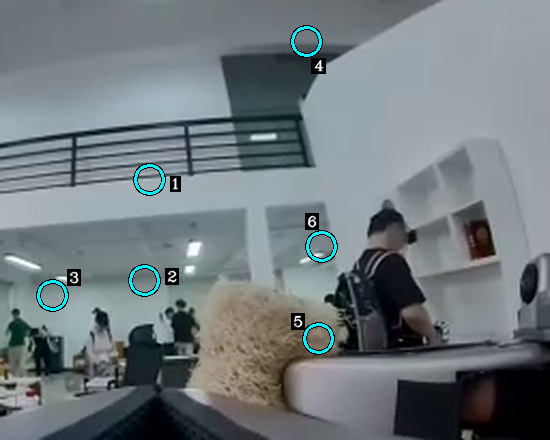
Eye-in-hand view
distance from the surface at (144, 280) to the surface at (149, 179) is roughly 10 ft
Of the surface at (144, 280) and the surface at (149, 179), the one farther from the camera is the surface at (144, 280).
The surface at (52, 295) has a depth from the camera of 17 ft.
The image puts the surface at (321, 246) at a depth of 19 ft.
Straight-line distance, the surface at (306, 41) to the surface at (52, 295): 21 ft.
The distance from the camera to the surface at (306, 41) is 16 ft.
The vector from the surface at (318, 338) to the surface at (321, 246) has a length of 19 ft.
